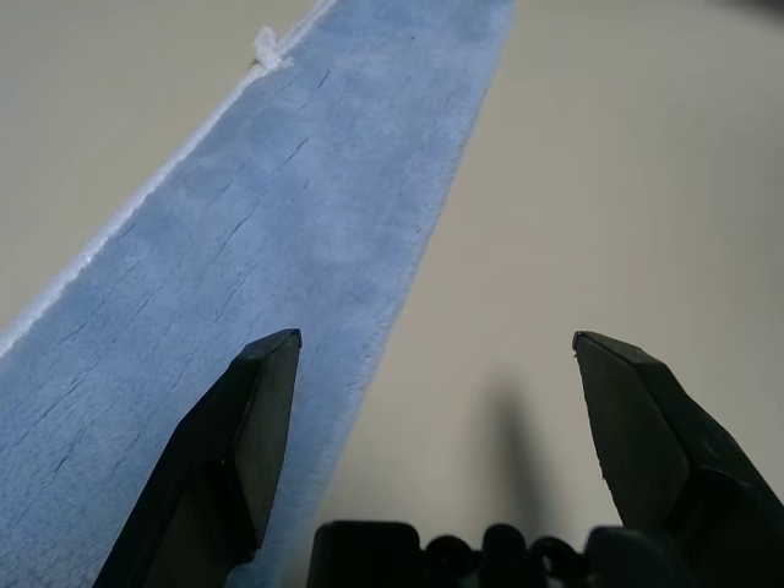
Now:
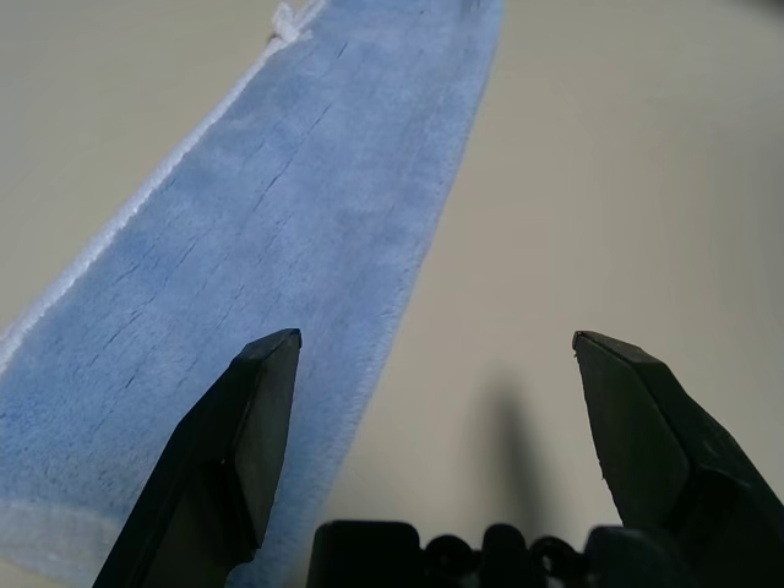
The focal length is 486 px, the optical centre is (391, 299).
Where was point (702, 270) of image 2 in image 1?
[705, 322]
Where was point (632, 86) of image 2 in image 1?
[636, 114]
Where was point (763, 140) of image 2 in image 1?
[775, 175]
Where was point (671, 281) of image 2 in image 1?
[671, 335]
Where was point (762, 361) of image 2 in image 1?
[769, 430]
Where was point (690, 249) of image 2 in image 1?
[692, 298]
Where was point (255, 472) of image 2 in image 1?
on the gripper
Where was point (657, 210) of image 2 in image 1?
[657, 253]
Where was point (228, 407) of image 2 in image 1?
on the gripper
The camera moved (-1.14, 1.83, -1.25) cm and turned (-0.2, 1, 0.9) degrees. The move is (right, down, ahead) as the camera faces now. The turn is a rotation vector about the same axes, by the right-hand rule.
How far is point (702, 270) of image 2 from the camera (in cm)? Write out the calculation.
In image 1: (705, 322)
Lens distortion: small
Corrected for the turn = (705, 322) rotated by (0.2, -1, -0.9) degrees = (693, 315)
Shift in y = 315 - 270 = 45 px
Pixels from centre = 315 - 299 = 16 px
Depth = (focal length * move down - pixels from centre * move ahead) / shift = (486 * 1.83 - 16 * (-1.25)) / 45 = (889.38 - (-20)) / 45 = 909.38 / 45 = 20.2 cm
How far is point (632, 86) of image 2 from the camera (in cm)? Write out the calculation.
In image 1: (636, 114)
Lens distortion: small
Corrected for the turn = (636, 114) rotated by (0.2, -1, -0.9) degrees = (623, 110)
Shift in y = 110 - 86 = 24 px
Pixels from centre = 110 - 299 = -189 px
Depth = (focal length * move down - pixels from centre * move ahead) / shift = (486 * 1.83 - (-189) * (-1.25)) / 24 = (889.38 - 236.25) / 24 = 653.13 / 24 = 27.2 cm
